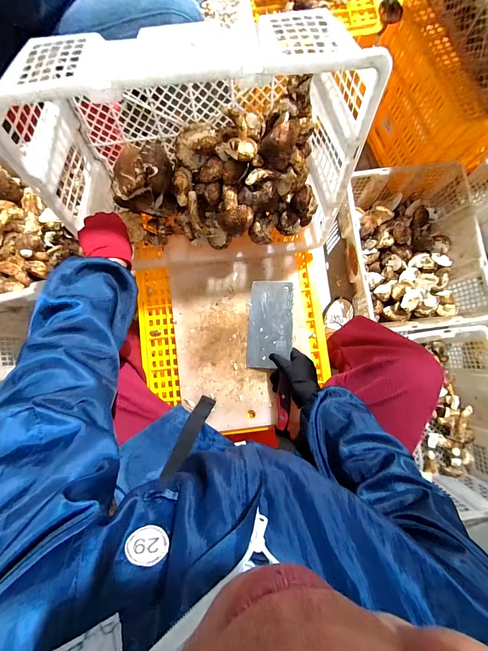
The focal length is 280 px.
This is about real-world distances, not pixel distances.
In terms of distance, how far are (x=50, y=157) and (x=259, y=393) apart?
537 millimetres

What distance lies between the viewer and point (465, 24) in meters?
0.631

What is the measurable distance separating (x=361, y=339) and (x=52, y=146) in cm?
65.1

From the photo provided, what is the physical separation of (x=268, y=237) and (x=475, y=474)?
2.978ft

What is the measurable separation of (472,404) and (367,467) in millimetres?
678

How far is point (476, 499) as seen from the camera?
719 millimetres

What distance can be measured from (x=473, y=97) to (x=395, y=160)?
250 mm

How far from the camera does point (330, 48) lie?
0.315 m

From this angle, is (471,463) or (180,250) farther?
(471,463)

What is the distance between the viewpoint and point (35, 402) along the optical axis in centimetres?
26.4

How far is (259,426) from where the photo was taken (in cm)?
59.5

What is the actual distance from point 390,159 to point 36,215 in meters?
1.045

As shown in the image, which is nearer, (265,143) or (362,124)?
(362,124)

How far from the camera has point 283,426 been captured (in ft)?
1.815

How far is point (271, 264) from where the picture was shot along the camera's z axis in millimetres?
620

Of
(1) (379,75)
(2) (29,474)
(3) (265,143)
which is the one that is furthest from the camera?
(3) (265,143)

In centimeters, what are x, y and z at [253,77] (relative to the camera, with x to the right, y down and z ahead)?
(1.0, -27.0, 30.5)

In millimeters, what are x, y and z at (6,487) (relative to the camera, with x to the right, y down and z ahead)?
(-181, 123, 213)

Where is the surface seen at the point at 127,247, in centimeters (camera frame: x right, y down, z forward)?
(-19.7, -13.1, 47.3)

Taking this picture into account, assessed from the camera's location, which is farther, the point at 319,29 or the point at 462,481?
the point at 462,481

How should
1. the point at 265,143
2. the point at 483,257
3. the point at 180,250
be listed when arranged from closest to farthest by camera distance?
1. the point at 265,143
2. the point at 180,250
3. the point at 483,257

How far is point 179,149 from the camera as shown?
49.9 cm

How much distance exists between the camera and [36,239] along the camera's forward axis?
2.116ft
